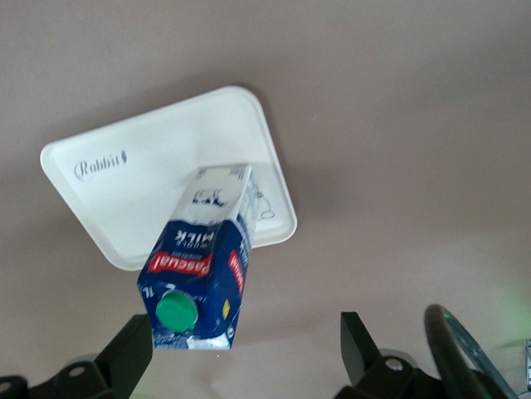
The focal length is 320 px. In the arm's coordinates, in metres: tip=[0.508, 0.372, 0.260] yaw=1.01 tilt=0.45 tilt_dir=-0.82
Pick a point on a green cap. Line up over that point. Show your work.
Green cap: pixel (176, 312)
Spot straight below the gripper: (282, 138)
Offset right in the image ≈ -0.066 m
Offset up in the image ≈ -0.064 m
Image right, in the arm's axes = (cos(yaw), sin(yaw)) = (cos(1.01), sin(1.01)) = (0.532, 0.847)
Image up, in the arm's axes = (-sin(yaw), cos(yaw)) = (-0.847, 0.532)
Move = offset right × image right + offset up × image up = -0.066 × (0.532, 0.847) + (-0.064) × (-0.847, 0.532) = (0.019, -0.090) m
Goal = tip + move = (0.508, 0.372) + (0.019, -0.090) = (0.527, 0.282) m
Length of the move = √(0.019² + (-0.090)²) = 0.092 m
Lined up before the move (within 0.02 m)? 0.092 ≥ 0.02, so no
